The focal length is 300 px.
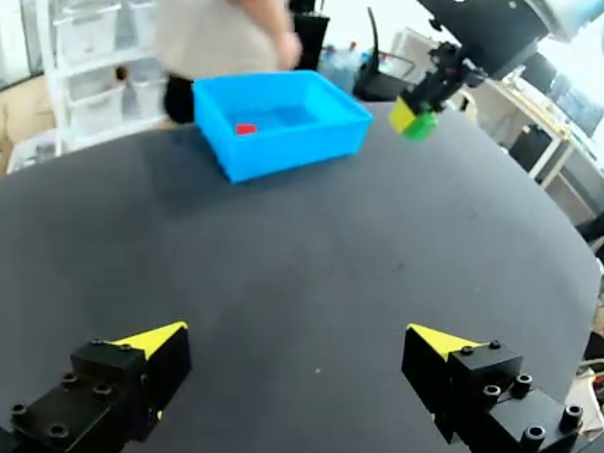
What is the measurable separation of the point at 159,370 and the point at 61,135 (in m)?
1.585

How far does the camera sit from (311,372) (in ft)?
0.797

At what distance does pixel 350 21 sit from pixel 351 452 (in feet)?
8.584

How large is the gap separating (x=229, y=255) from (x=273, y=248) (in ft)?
0.158

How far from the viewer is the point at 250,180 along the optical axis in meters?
0.379

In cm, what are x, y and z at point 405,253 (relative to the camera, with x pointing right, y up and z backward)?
(13.0, -3.5, -35.7)

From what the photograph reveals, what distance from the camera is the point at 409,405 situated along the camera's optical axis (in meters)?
0.235

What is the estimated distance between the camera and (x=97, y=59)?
0.899 metres

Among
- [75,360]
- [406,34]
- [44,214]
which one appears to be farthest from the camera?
[406,34]

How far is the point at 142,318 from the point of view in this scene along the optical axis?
235 mm

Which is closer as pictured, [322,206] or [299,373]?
[299,373]

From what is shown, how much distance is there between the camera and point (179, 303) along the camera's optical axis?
0.835 feet

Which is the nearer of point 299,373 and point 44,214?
point 299,373

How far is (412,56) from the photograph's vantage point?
240.8 centimetres

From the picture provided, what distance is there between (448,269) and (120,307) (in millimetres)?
385

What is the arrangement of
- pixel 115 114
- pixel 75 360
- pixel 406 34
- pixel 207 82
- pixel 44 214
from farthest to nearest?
pixel 406 34, pixel 115 114, pixel 207 82, pixel 44 214, pixel 75 360

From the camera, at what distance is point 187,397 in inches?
8.00

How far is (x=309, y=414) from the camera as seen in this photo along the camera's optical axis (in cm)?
21.7

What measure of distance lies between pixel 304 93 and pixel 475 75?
14.07 inches

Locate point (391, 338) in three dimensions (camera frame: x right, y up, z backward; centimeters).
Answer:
(9.2, -11.5, -28.0)

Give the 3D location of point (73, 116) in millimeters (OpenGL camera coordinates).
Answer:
(-1099, 525, -1042)

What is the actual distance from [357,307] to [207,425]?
0.609ft

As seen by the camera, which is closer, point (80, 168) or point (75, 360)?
point (75, 360)
